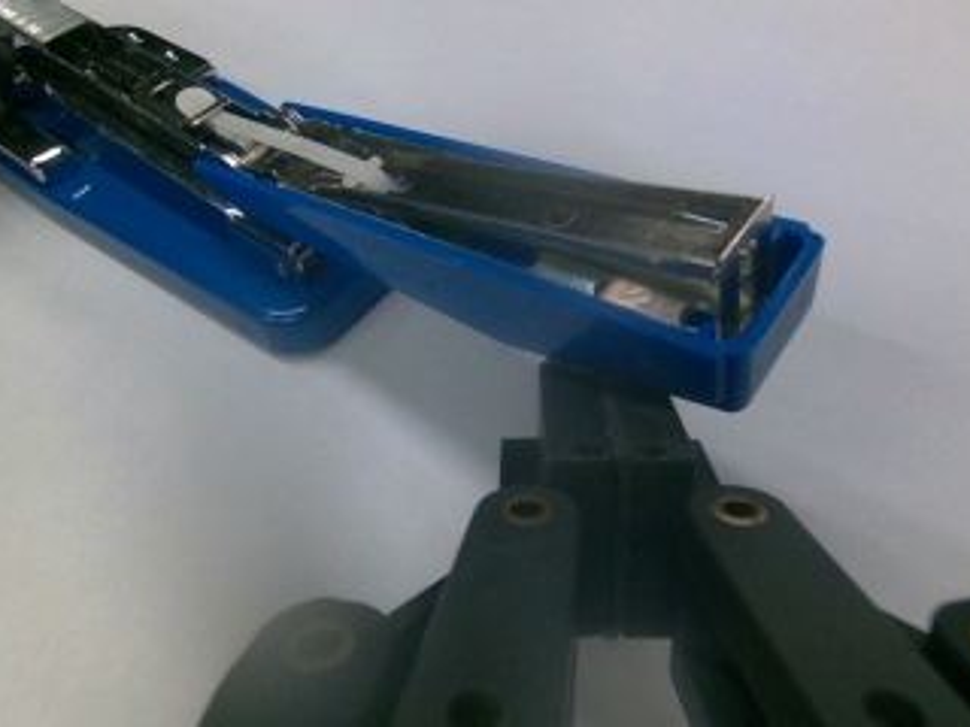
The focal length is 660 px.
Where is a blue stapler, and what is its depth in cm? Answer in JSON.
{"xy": [289, 210], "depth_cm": 11.9}
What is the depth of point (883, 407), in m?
0.13
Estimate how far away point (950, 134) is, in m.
0.17
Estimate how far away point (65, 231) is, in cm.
16.3
